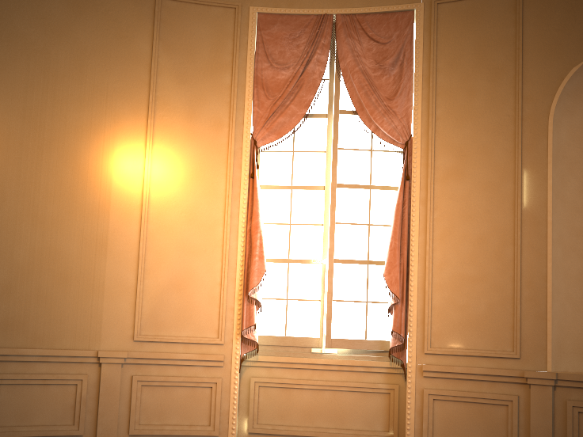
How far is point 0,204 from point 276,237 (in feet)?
7.05

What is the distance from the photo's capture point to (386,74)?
5751mm

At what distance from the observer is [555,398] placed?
4794 millimetres

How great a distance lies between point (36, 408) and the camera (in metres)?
5.01

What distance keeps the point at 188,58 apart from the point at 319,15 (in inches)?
45.2

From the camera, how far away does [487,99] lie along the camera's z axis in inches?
213

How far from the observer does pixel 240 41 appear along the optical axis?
5901 mm

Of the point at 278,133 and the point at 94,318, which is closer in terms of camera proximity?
the point at 94,318

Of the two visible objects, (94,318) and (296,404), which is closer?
(94,318)

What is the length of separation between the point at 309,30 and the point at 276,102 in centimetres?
70

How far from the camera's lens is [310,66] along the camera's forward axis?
19.1ft

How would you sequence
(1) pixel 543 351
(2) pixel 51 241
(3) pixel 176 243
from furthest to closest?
(3) pixel 176 243, (2) pixel 51 241, (1) pixel 543 351

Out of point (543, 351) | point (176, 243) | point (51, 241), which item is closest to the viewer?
point (543, 351)

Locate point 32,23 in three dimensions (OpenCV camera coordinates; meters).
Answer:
(-1.94, -1.46, 5.34)

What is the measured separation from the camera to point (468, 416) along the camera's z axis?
5086mm

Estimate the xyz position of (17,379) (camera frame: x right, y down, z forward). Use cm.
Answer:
(-196, 115, 495)

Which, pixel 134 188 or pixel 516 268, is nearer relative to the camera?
pixel 516 268

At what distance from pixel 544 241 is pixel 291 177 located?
2.09 m

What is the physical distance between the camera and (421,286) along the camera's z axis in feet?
17.7

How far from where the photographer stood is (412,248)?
17.9ft

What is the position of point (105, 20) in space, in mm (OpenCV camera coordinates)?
(-1465, -1561, 5627)

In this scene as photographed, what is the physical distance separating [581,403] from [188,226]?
3145 millimetres

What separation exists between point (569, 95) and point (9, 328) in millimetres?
4394
